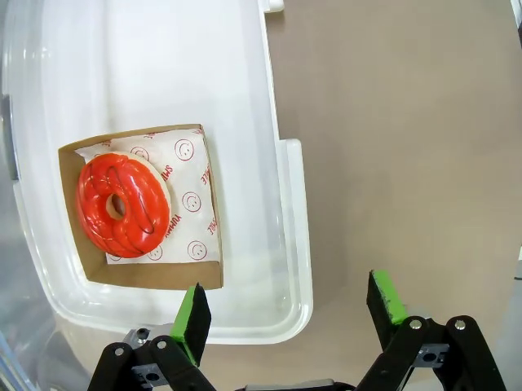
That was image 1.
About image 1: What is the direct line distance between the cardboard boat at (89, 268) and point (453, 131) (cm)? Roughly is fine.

Around 37 cm, point to point.

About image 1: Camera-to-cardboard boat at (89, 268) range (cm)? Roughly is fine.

About 24 cm from the camera.

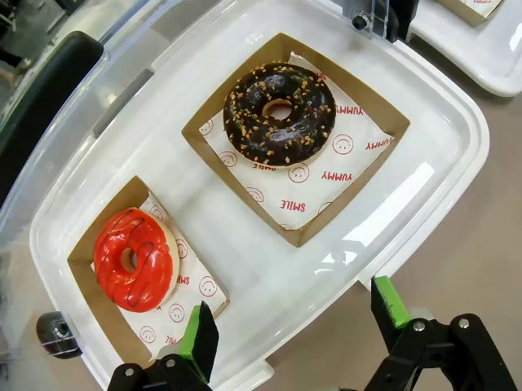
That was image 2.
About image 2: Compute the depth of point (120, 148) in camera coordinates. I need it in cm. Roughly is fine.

Roughly 30 cm.

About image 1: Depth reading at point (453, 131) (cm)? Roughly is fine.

It's about 24 cm away.

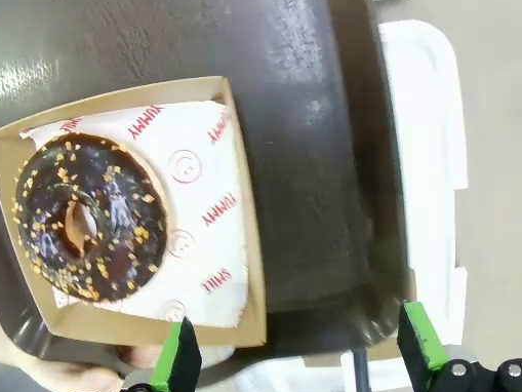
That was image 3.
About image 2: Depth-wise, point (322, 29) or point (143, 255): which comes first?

It looks like point (143, 255) is nearer.

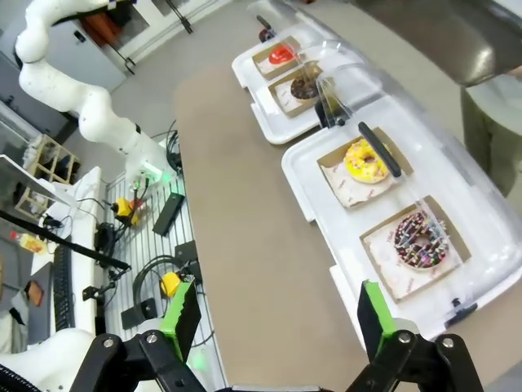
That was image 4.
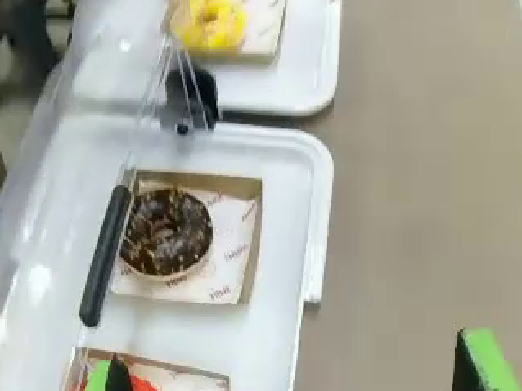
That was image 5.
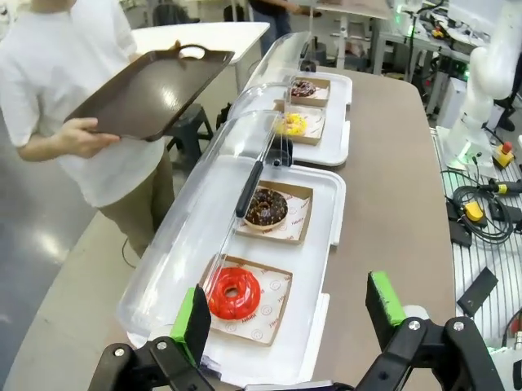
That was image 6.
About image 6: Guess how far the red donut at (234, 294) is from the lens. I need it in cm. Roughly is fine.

47 cm, roughly.

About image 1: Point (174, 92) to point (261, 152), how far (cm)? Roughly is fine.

It's about 8 cm.

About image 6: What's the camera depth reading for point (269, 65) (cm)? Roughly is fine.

About 69 cm from the camera.

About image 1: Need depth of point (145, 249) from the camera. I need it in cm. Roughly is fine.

23 cm, roughly.

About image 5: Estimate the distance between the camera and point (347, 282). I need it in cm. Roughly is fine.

Depth: 58 cm.

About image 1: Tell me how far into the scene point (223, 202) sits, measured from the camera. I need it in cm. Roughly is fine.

I'd say 24 cm.

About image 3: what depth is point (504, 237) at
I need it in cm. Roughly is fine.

Its depth is about 42 cm.

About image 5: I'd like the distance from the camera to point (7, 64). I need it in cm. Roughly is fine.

175 cm, roughly.

